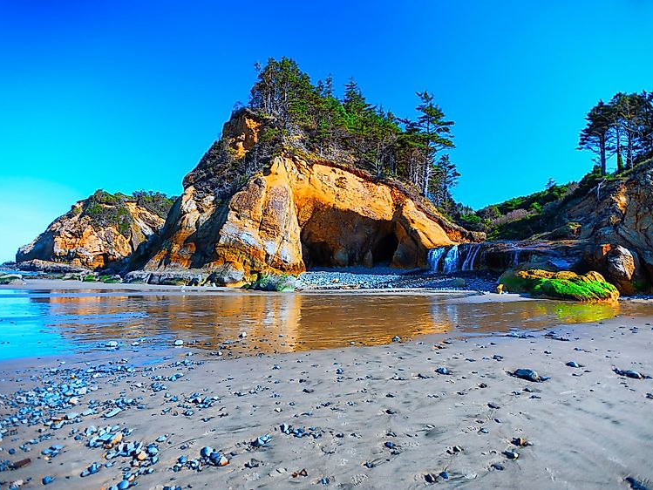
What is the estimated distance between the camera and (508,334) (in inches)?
278

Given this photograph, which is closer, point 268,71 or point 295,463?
point 295,463

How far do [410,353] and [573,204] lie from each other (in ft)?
120

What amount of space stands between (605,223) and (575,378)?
735 inches

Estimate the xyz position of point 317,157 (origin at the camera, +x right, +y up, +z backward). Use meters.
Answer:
(-0.74, 7.56, -32.84)

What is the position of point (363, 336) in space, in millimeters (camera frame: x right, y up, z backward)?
(707, -1725, -7133)

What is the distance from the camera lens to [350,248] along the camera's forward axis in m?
34.8

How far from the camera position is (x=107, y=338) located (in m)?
7.18

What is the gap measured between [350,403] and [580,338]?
503 cm

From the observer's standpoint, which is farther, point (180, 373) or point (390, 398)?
point (180, 373)

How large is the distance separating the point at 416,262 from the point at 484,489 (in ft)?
103

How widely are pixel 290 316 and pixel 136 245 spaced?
4310cm

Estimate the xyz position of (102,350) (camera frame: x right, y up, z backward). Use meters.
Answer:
(-3.55, -1.68, -6.14)

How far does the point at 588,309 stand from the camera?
10.8 m

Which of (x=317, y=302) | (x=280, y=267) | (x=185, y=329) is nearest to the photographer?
(x=185, y=329)

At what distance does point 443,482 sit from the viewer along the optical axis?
2.28 m

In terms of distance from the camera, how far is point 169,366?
514cm

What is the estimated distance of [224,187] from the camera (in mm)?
30214

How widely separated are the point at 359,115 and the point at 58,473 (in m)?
45.0

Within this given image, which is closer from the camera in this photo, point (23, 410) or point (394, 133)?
point (23, 410)

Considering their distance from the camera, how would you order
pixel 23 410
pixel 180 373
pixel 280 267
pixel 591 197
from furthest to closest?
1. pixel 591 197
2. pixel 280 267
3. pixel 180 373
4. pixel 23 410

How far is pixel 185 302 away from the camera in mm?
13854

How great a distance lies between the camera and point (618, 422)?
2.95 meters
